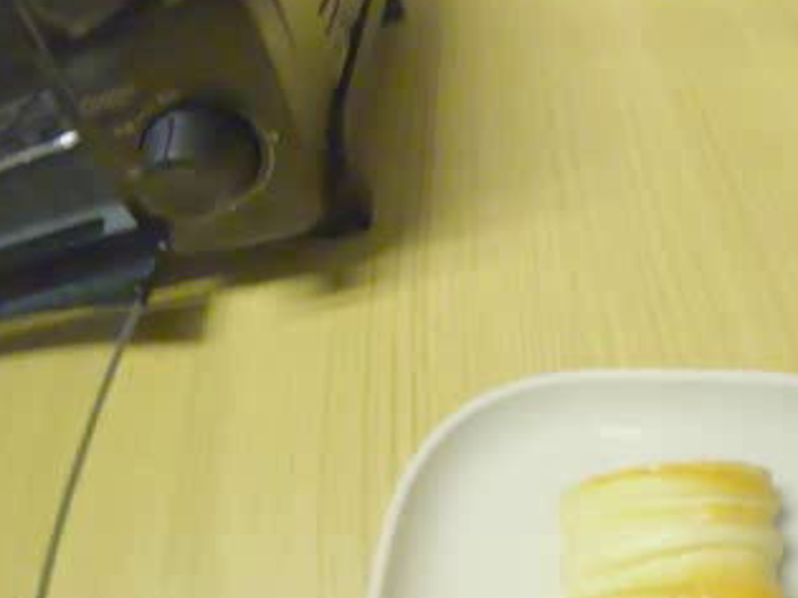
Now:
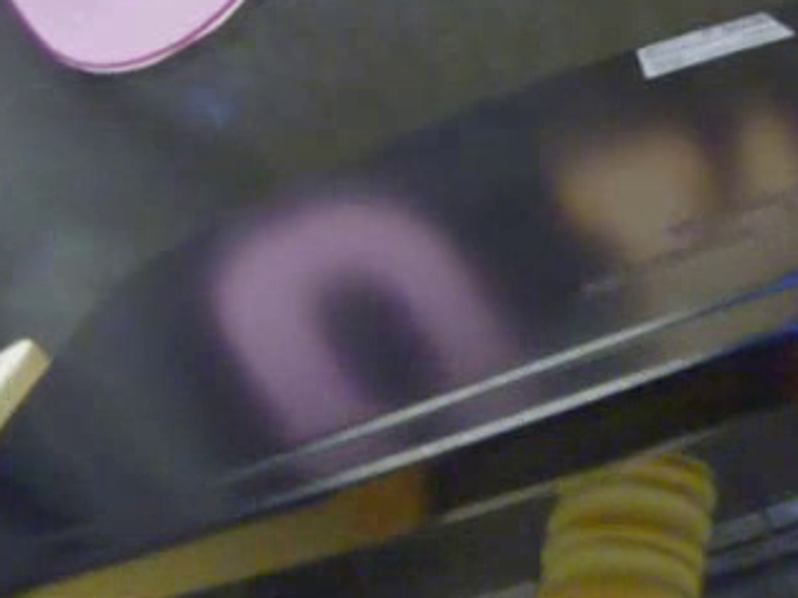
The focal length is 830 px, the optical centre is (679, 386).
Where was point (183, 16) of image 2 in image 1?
out of view
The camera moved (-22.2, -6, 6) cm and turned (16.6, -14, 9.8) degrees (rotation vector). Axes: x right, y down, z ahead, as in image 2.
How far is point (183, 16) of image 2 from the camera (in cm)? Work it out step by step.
In image 1: out of view, so can't triangulate
Depth by eye ≈ 50.1 cm
